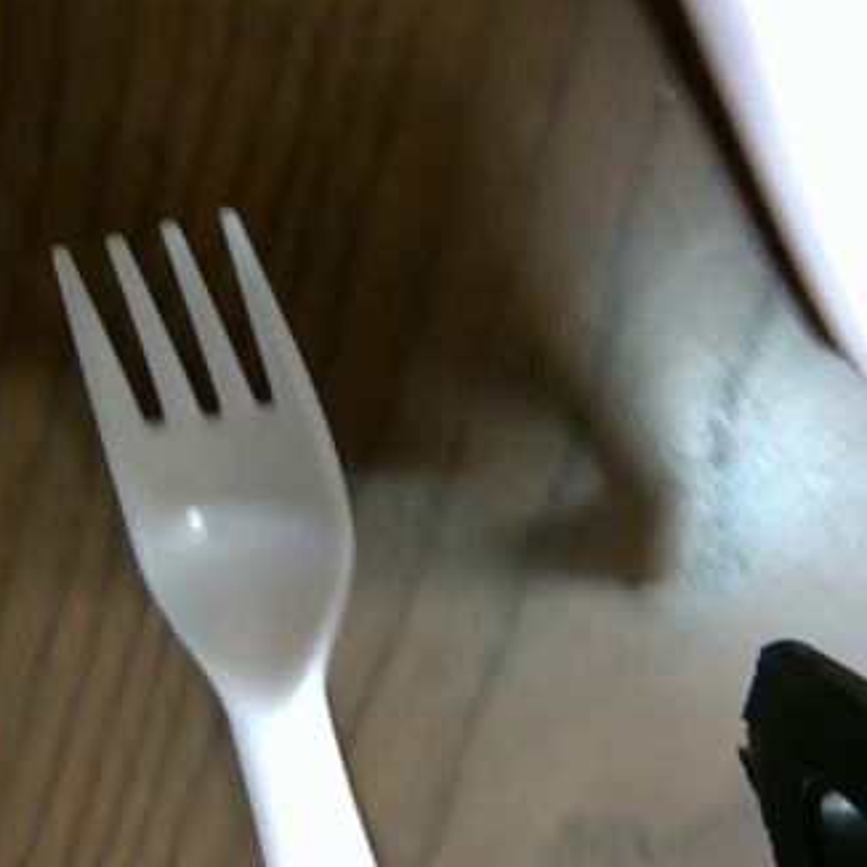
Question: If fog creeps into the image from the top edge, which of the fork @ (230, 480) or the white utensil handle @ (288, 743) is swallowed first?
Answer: the fork

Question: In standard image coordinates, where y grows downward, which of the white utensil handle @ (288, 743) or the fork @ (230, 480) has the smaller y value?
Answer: the fork

